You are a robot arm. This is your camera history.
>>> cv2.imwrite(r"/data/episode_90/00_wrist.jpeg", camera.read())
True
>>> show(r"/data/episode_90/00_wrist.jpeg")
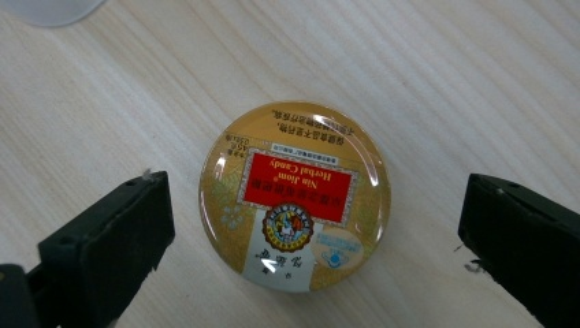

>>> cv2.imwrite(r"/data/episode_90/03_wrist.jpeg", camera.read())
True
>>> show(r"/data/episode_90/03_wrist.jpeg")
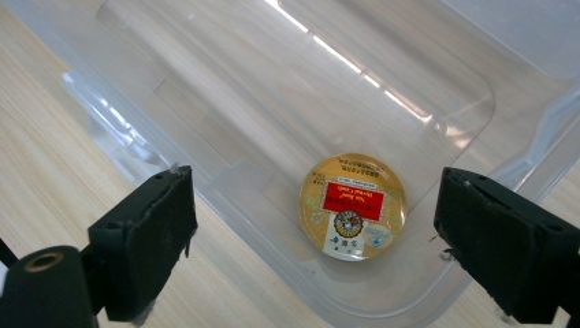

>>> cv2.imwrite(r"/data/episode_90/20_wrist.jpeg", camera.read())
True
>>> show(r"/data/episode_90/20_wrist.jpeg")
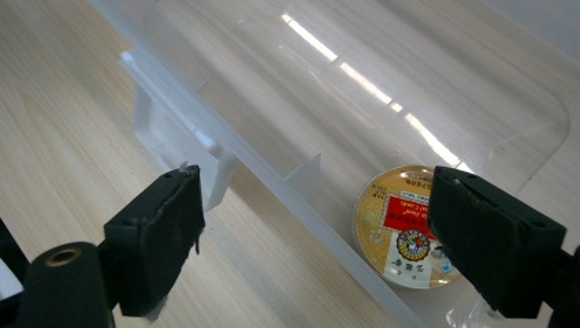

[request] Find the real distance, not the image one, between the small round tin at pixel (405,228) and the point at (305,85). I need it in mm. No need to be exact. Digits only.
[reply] 123
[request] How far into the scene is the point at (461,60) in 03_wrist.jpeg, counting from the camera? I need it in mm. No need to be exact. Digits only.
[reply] 224
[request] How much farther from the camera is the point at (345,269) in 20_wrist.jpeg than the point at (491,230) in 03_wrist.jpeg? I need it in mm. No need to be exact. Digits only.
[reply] 119
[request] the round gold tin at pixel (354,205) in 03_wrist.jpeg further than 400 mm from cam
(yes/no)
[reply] no
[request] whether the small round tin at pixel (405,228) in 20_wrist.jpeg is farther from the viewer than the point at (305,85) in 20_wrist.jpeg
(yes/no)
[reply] no
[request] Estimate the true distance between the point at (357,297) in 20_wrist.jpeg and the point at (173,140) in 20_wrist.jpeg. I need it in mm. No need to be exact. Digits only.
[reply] 145
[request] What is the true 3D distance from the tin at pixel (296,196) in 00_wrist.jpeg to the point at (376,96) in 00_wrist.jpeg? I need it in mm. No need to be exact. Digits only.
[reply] 58
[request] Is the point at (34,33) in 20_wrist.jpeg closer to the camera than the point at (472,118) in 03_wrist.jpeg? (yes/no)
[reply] no
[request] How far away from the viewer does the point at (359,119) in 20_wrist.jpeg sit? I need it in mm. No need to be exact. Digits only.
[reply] 213
